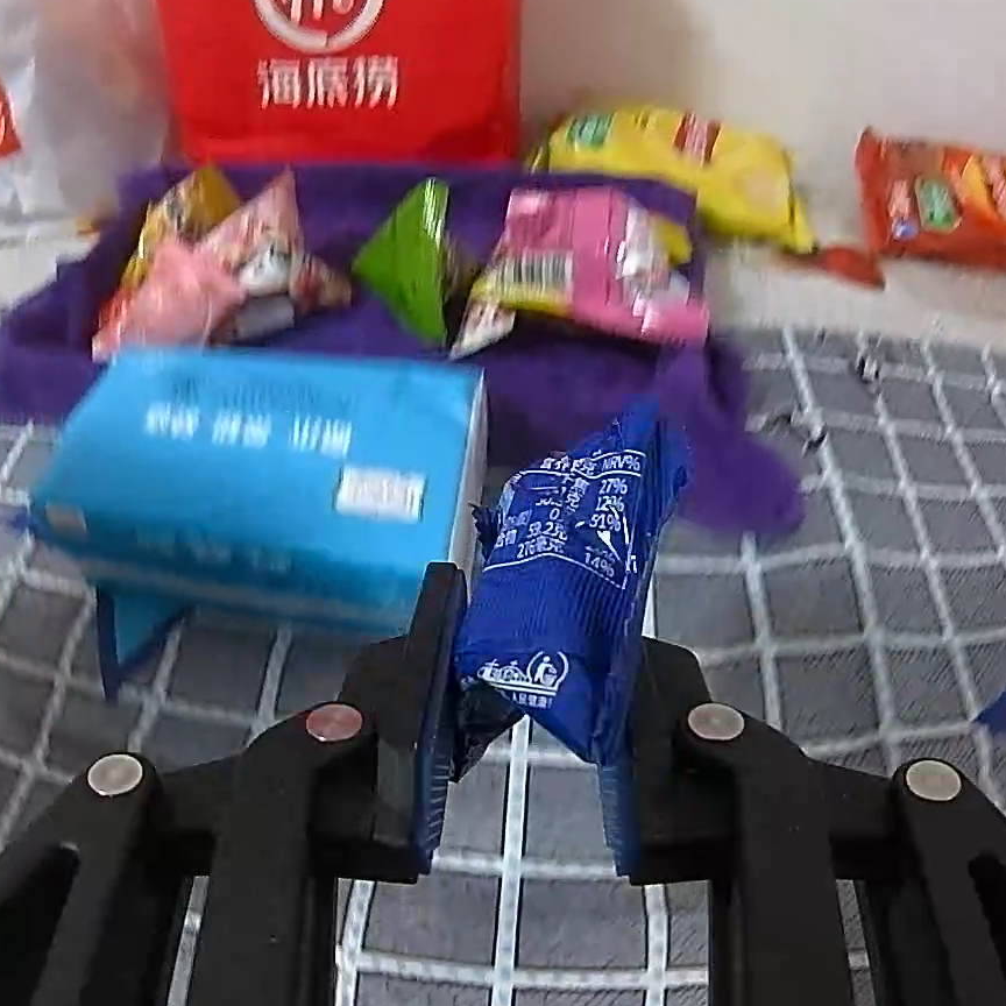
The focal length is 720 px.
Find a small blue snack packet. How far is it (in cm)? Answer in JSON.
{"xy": [545, 649], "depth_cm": 8.2}
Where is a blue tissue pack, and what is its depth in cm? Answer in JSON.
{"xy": [241, 481], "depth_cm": 21.5}
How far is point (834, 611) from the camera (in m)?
0.243
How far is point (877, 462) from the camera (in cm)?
29.9
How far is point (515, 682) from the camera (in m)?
0.081
